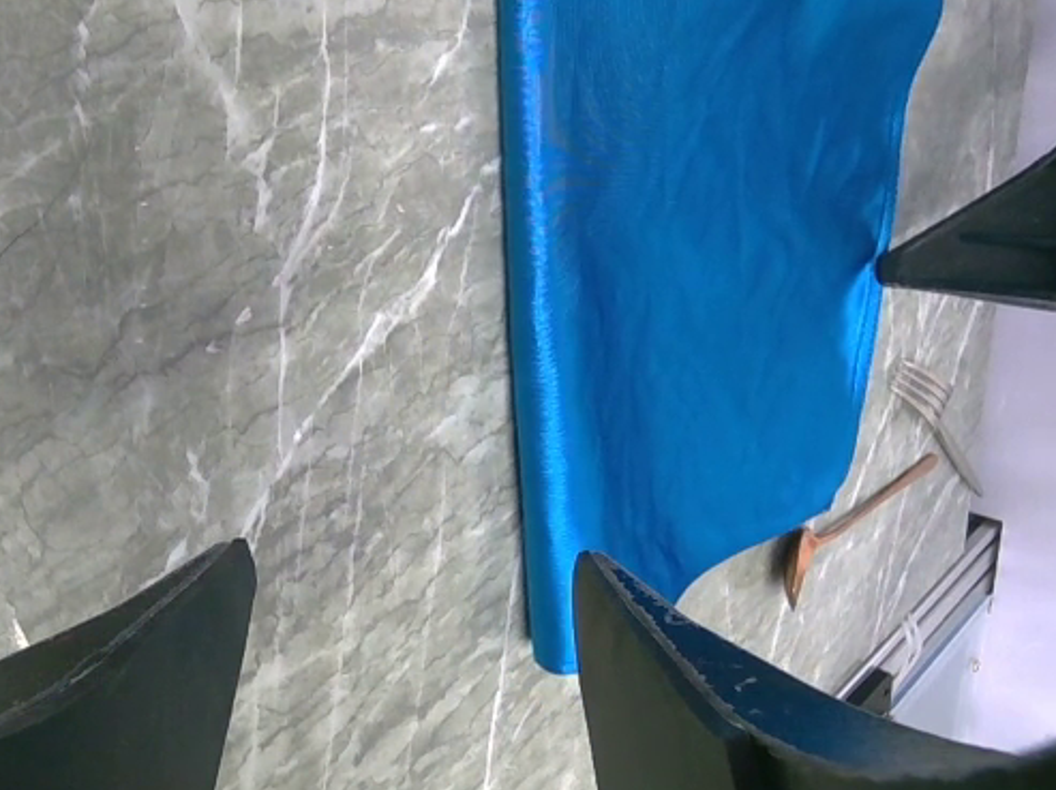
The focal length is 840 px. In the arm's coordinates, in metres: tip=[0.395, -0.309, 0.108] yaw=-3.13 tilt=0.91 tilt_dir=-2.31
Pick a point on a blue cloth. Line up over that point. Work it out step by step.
Blue cloth: at (705, 97)
Spot straight below the gripper: (191, 461)
Gap right in the image ~ 0.195 m
Gap up in the image ~ 0.106 m
Image right, in the arm's axes = (cos(yaw), sin(yaw)) = (cos(-3.13), sin(-3.13)) = (-1.000, -0.012)
Image up, in the arm's axes = (-sin(yaw), cos(yaw)) = (0.012, -1.000)
Move = gap right * image right + gap up * image up = 0.195 * (-1.000, -0.012) + 0.106 * (0.012, -1.000) = (-0.194, -0.108) m
Goal = tip + move = (0.395, -0.309) + (-0.194, -0.108) = (0.201, -0.417) m
Length of the move = sqrt((-0.194)**2 + (-0.108)**2) = 0.222 m
Already lined up (within 0.02 m)? 0.222 >= 0.02, so no
